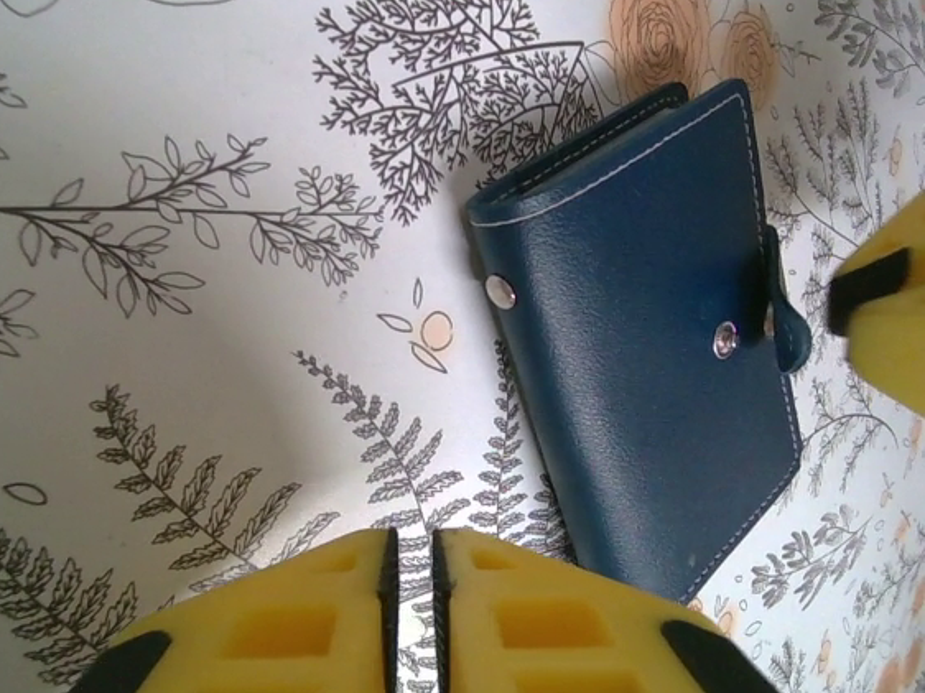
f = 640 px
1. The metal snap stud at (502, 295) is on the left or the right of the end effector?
right
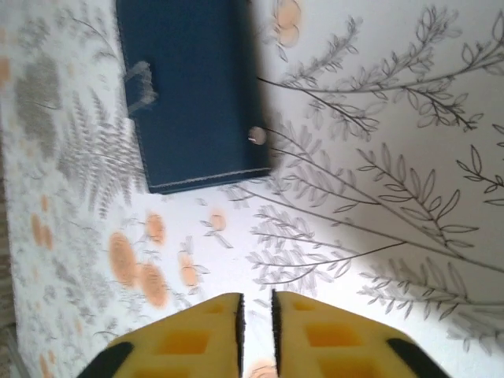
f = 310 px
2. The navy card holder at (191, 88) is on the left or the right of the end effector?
left
